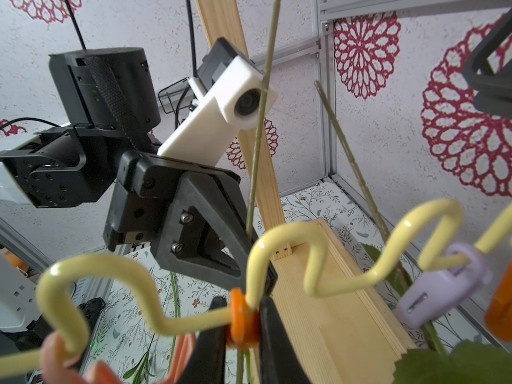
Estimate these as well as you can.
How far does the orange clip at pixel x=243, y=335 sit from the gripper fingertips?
0.020 m.

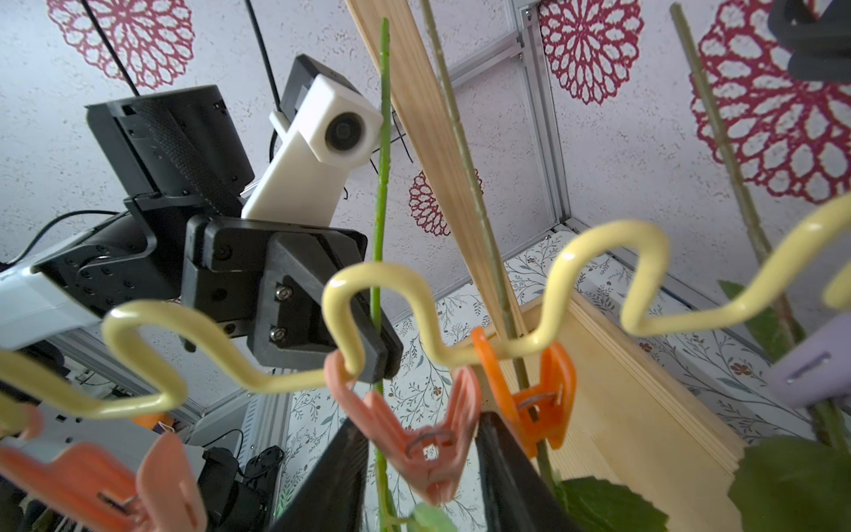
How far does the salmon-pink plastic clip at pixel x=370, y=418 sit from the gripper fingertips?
0.024 m.

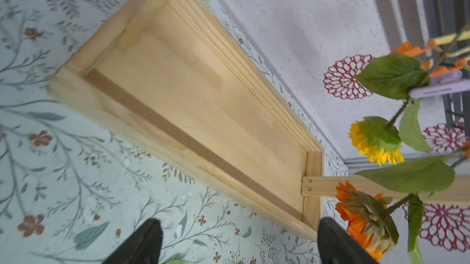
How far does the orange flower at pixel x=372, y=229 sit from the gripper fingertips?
0.216 m.

